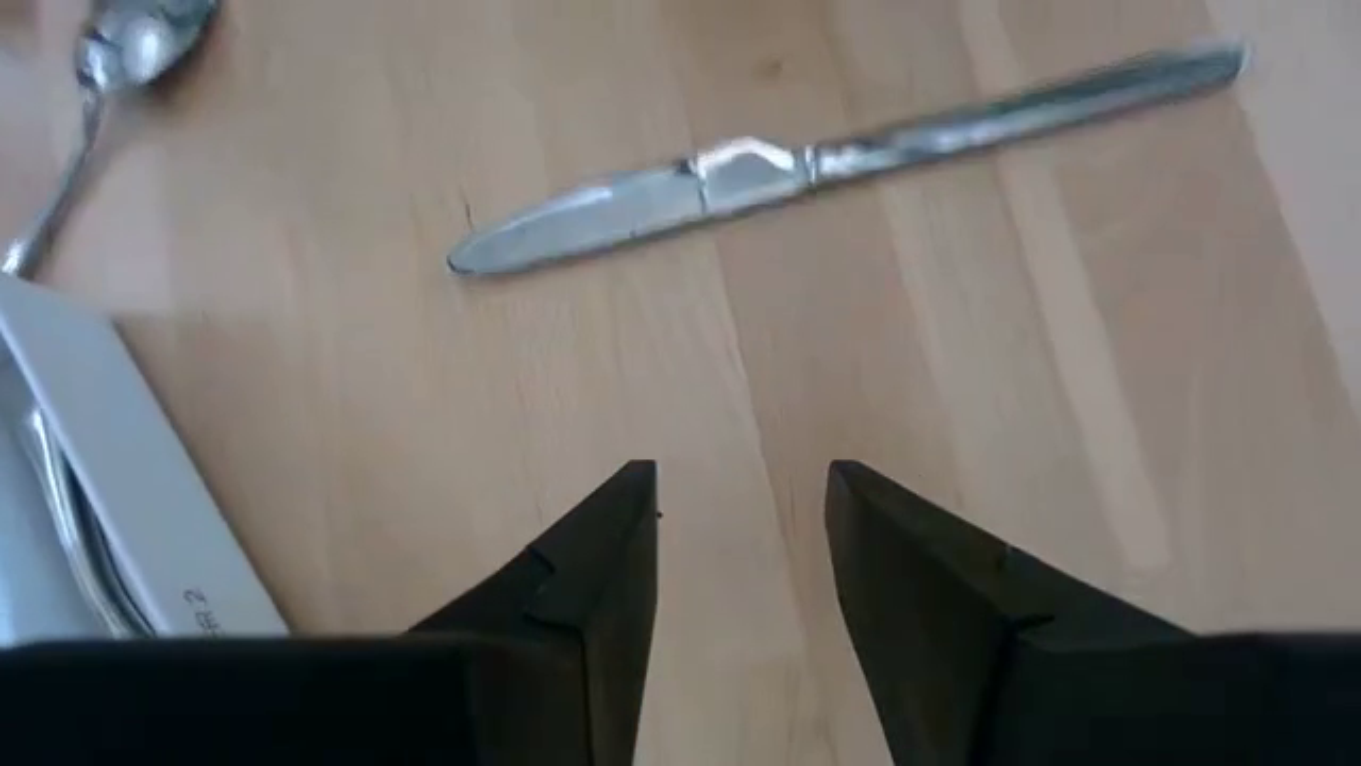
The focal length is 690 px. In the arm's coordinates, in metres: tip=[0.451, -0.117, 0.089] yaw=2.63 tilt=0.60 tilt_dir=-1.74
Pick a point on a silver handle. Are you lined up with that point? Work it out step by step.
Silver handle: at (1155, 77)
Going straight down, the gripper lands at: (788, 509)
Error right in the image: about 0.103 m
Error up in the image: about 0.114 m
Image right, in the arm's axes = (cos(yaw), sin(yaw)) = (cos(2.63), sin(2.63)) = (-0.872, 0.490)
Image up, in the arm's axes = (-sin(yaw), cos(yaw)) = (-0.490, -0.872)
Move = error right * image right + error up * image up = 0.103 * (-0.872, 0.490) + 0.114 * (-0.490, -0.872) = (-0.146, -0.049) m
New position = tip + move = (0.451, -0.117) + (-0.146, -0.049) = (0.305, -0.166) m
Length of the move = sqrt((-0.146)^2 + (-0.049)^2) = 0.154 m
Lined up (within 0.02 m)? 0.154 >= 0.02, so no
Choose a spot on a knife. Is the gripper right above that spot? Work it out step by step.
Knife: at (749, 173)
Going straight down, the gripper lands at: (788, 509)
Error right in the image: about -0.008 m
Error up in the image: about 0.098 m
Image right, in the arm's axes = (cos(yaw), sin(yaw)) = (cos(2.63), sin(2.63)) = (-0.872, 0.490)
Image up, in the arm's axes = (-sin(yaw), cos(yaw)) = (-0.490, -0.872)
Move = error right * image right + error up * image up = -0.008 * (-0.872, 0.490) + 0.098 * (-0.490, -0.872) = (-0.041, -0.089) m
New position = tip + move = (0.451, -0.117) + (-0.041, -0.089) = (0.410, -0.206) m
Length of the move = sqrt((-0.041)^2 + (-0.089)^2) = 0.098 m
Lined up (within 0.02 m)? 0.098 >= 0.02, so no
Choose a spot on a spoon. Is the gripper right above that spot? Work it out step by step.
Spoon: at (139, 35)
Going straight down, the gripper lands at: (788, 509)
Error right in the image: about -0.230 m
Error up in the image: about 0.171 m
Image right, in the arm's axes = (cos(yaw), sin(yaw)) = (cos(2.63), sin(2.63)) = (-0.872, 0.490)
Image up, in the arm's axes = (-sin(yaw), cos(yaw)) = (-0.490, -0.872)
Move = error right * image right + error up * image up = -0.230 * (-0.872, 0.490) + 0.171 * (-0.490, -0.872) = (0.117, -0.262) m
New position = tip + move = (0.451, -0.117) + (0.117, -0.262) = (0.568, -0.379) m
Length of the move = sqrt(0.117^2 + (-0.262)^2) = 0.287 m
Lined up (within 0.02 m)? 0.287 >= 0.02, so no
